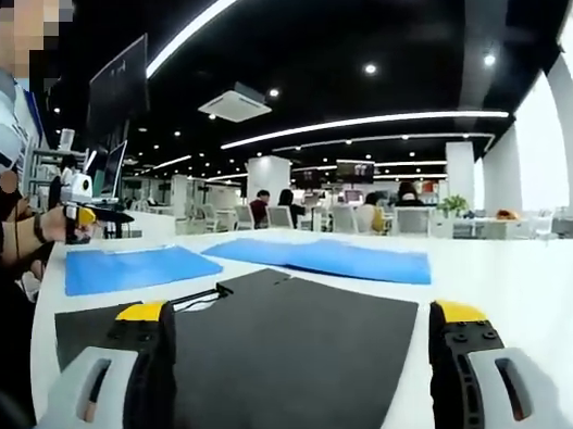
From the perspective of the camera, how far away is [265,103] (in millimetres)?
4102

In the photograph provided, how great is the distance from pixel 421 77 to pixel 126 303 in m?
4.164

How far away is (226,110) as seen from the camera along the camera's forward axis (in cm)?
389.3

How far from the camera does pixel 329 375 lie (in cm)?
14.5

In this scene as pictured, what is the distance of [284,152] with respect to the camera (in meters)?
6.042

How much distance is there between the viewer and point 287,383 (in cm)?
13.6

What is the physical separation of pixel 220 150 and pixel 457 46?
18.328 ft

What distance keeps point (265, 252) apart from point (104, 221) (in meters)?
0.435

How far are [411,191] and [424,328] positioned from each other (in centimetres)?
300.4

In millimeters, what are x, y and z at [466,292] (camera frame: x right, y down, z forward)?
(293, 134, 275)

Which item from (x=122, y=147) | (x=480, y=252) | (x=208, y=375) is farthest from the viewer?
(x=122, y=147)

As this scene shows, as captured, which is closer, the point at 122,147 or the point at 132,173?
the point at 122,147

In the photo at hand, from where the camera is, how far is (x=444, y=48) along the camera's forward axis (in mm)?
1924

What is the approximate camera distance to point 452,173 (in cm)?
498.1

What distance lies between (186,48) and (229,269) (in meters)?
3.274

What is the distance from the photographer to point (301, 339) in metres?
0.201

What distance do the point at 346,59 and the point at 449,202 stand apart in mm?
2804

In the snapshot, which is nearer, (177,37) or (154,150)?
(177,37)

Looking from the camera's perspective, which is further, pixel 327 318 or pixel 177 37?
pixel 177 37

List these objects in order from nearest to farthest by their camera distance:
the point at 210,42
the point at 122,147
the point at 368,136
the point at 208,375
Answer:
the point at 208,375
the point at 122,147
the point at 210,42
the point at 368,136

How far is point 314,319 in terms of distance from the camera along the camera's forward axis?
0.780ft

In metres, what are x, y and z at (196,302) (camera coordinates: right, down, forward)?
(-0.107, 0.105, 0.244)

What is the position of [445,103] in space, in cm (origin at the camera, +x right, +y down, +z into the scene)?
(311.7, -216.6, 334.3)
